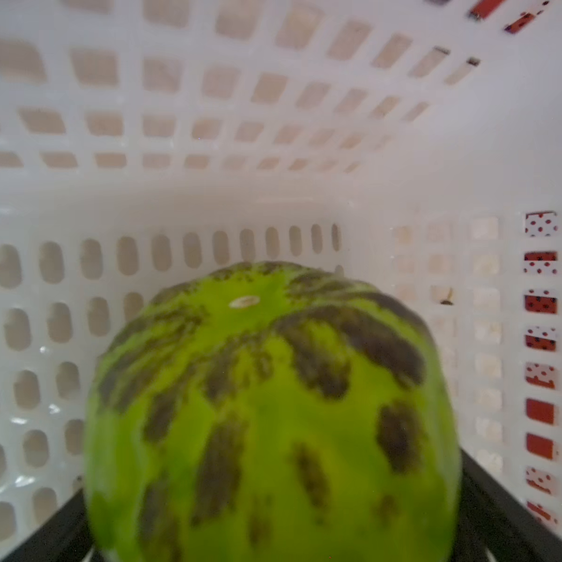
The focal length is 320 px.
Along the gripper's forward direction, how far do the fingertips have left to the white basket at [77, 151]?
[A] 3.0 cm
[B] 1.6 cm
B
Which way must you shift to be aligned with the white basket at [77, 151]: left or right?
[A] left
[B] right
A
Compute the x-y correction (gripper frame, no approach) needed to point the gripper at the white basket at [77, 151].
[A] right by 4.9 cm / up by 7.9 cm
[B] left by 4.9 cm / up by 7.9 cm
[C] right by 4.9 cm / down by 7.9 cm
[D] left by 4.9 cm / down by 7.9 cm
B
